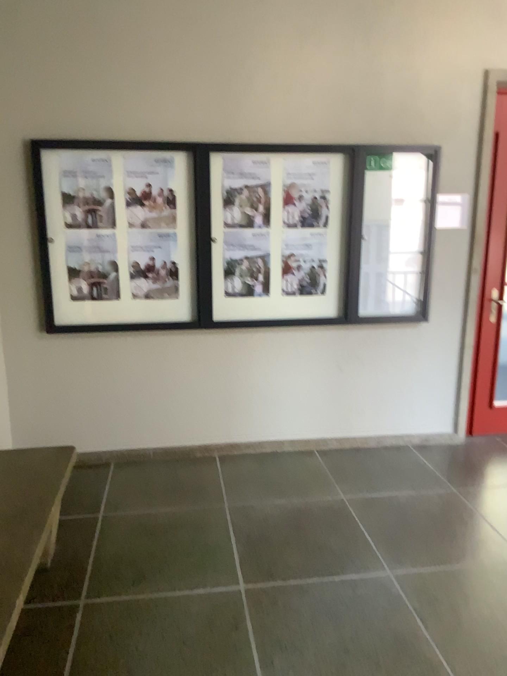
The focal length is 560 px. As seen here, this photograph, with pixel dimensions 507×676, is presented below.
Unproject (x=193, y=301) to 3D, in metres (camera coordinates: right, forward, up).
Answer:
(-0.38, 3.54, 0.19)

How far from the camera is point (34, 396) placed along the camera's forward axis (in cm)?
352

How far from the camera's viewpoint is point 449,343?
3854mm

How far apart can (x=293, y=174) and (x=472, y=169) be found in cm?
118

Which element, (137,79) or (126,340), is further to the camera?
(126,340)

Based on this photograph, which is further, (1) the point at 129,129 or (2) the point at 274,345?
(2) the point at 274,345

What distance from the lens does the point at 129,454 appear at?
3.64 meters

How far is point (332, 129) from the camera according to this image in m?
3.45

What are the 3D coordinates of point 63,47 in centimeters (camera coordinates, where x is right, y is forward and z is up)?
(-106, 314, 159)

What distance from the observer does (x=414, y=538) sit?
279cm

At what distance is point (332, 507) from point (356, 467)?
53 centimetres

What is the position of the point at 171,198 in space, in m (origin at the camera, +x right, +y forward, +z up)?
(-0.49, 3.38, 0.80)

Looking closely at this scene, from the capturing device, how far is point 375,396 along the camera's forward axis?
3865mm

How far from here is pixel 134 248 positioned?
342cm

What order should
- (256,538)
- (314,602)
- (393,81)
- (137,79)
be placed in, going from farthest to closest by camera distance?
1. (393,81)
2. (137,79)
3. (256,538)
4. (314,602)

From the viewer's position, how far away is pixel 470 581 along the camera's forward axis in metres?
2.47

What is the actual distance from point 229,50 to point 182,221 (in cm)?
103

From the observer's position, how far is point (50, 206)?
3.28m

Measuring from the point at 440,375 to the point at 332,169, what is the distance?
160cm

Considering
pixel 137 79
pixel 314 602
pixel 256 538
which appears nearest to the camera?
pixel 314 602

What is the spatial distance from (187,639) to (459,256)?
2.83 m

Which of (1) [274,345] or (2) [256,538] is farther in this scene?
(1) [274,345]

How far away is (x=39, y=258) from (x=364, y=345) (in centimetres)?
214
